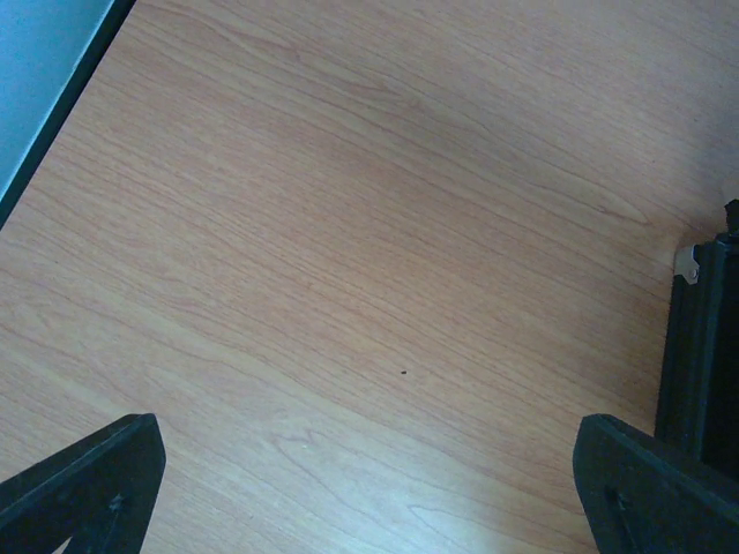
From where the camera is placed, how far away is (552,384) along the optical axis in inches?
9.85

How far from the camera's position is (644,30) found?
262mm

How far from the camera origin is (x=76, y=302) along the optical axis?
25.4cm

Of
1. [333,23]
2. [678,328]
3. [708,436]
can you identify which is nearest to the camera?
[708,436]

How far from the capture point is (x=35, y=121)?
0.889ft

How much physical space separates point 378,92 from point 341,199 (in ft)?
0.217

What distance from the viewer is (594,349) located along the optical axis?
25.1cm

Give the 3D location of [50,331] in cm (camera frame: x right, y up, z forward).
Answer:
(-17.8, -3.0, 25.3)

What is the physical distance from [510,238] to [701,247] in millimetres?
97

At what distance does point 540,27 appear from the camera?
0.262 m

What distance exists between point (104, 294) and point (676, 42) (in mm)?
361

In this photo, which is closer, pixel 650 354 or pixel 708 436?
pixel 708 436

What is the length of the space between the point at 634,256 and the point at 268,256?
20.7 cm

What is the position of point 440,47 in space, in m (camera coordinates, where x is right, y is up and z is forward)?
(0.044, 0.135, 0.262)

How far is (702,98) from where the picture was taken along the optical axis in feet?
0.850

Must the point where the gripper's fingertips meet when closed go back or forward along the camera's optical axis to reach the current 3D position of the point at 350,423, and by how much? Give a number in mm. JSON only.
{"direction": "forward", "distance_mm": 154}

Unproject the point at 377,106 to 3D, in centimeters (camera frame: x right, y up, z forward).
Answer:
(0.7, 10.0, 26.0)

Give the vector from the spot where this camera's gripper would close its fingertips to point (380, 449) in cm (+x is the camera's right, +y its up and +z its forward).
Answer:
(0.8, -5.9, 15.3)

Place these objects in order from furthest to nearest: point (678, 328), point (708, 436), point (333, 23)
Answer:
point (333, 23) > point (678, 328) > point (708, 436)

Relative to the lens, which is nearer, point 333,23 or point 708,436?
point 708,436

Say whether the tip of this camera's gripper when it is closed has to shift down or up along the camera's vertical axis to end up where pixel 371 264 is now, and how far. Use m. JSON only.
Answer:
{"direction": "up", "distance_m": 0.043}

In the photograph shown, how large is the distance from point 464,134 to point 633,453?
0.216 meters

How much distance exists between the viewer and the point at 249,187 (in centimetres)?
25.8

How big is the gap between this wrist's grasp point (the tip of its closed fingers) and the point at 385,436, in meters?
0.163

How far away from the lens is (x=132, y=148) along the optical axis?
0.260 m

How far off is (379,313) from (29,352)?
0.653ft
